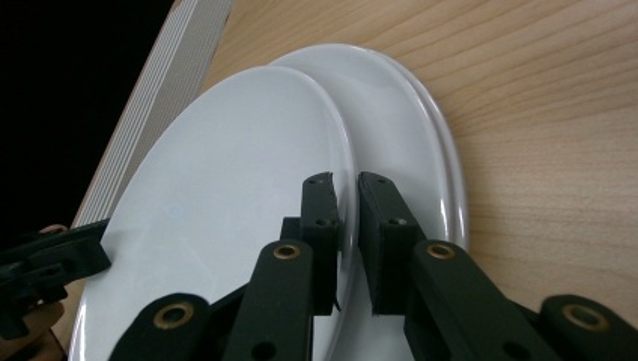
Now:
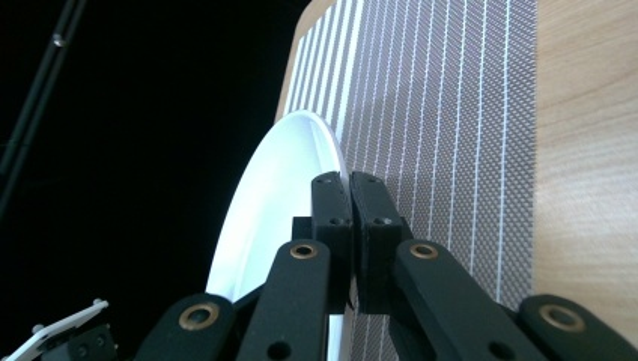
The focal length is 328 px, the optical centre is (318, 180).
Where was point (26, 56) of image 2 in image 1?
out of view
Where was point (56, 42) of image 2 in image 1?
out of view
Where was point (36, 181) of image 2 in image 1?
out of view
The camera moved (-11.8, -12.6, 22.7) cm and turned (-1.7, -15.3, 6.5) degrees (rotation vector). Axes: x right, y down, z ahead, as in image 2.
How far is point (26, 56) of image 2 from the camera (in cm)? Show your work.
Match in image 1: out of view, so can't triangulate
Estimated depth ~ 82.4 cm
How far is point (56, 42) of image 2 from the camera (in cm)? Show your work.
Match in image 1: out of view, so can't triangulate
Estimated depth ~ 84.2 cm
